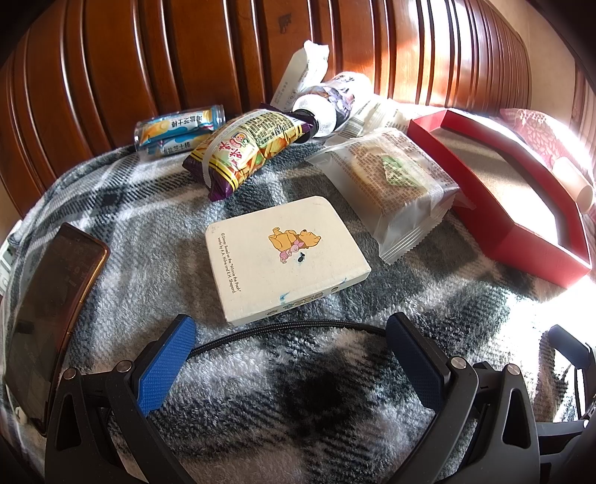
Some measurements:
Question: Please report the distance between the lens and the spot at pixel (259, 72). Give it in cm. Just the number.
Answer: 24.2

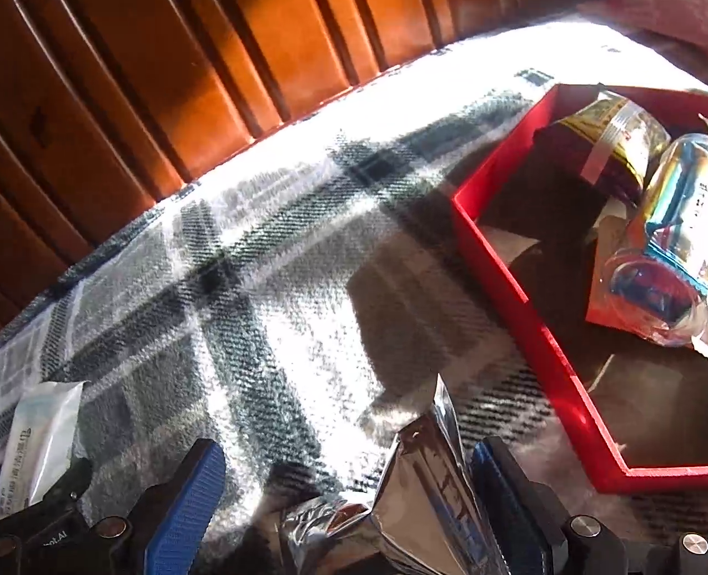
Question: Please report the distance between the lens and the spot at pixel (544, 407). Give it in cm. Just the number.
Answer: 16.3

